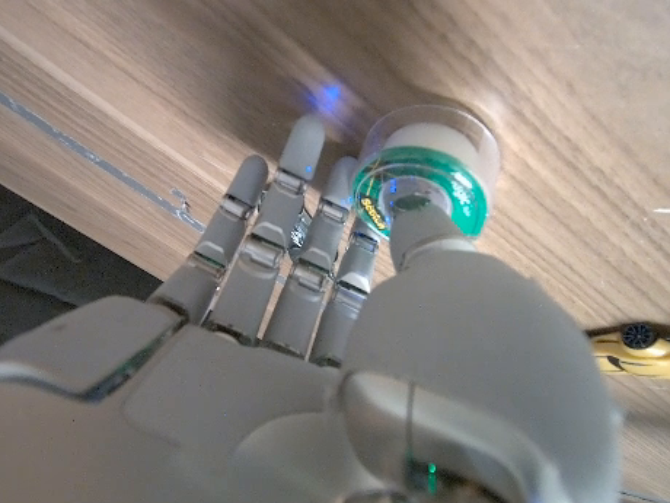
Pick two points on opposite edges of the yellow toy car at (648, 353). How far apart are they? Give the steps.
Real span ~ 2.8 cm
Edge pixels: (648, 321), (648, 376)
Apparent span = 376 - 321 = 55 px
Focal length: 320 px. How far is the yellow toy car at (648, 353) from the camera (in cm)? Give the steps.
Depth = focal length * real span / apparent span = 320 * 2.8 / 55 = 16.3 cm
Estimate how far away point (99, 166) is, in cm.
28.3
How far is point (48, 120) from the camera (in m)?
0.25
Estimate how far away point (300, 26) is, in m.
0.12
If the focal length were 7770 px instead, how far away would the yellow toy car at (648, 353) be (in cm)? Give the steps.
Depth = focal length * real span / apparent span = 7770 * 2.8 / 55 = 395.6 cm
